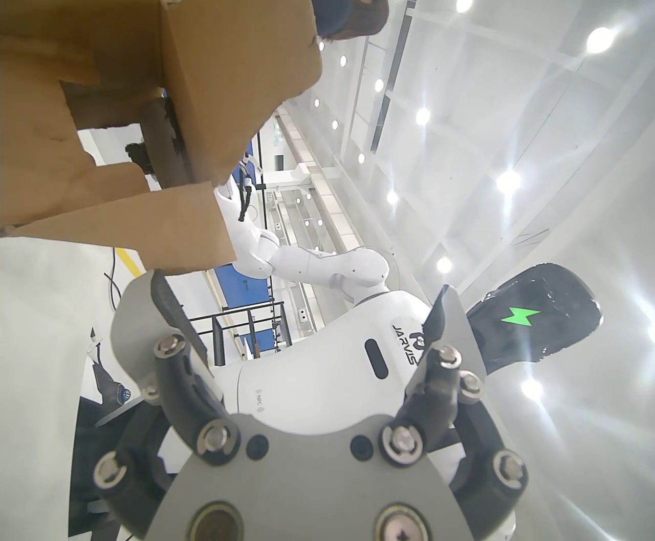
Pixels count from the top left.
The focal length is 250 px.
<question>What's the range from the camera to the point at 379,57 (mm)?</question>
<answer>4470 millimeters.</answer>
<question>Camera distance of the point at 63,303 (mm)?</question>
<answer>321 millimeters.</answer>
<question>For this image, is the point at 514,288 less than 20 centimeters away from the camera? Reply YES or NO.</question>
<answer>NO.</answer>
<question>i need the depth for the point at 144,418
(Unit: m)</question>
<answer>0.071 meters.</answer>
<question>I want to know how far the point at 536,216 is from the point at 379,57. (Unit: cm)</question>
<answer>401.4 centimeters.</answer>
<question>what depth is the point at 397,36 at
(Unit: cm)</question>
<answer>395.6 centimeters.</answer>
